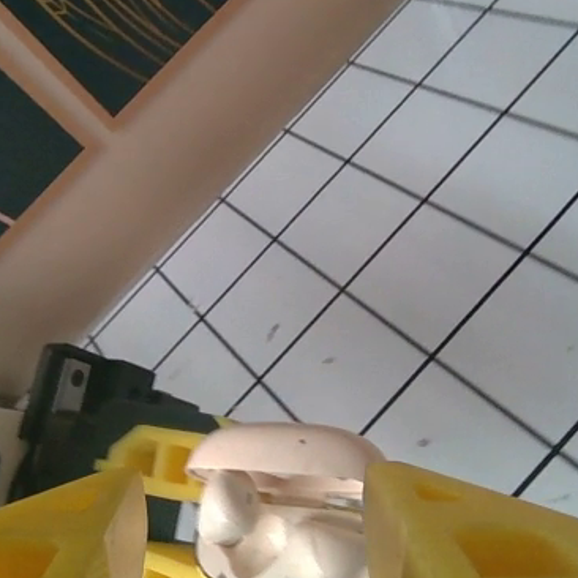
Q: Is the Euclidean distance from the gripper fingertips to the earbud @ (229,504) greater than 5 inches?
[1] No [2] Yes
A: 1
Q: Quick question: up or down in the image to get the gripper away from the cream charging case @ (278,521)?
[1] down [2] up
A: 2
